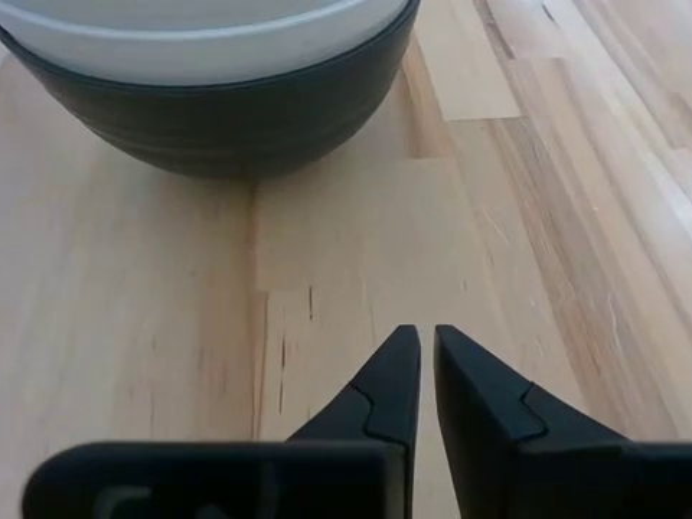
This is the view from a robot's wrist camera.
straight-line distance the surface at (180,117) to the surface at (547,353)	14.8 centimeters.
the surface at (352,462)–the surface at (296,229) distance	16.9 centimeters.
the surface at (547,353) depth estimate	16.5 centimeters.
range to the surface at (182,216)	20.7 centimeters.
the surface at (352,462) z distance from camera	3.5 centimeters.
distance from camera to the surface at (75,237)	20.2 centimeters.
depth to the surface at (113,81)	14.2 centimeters.
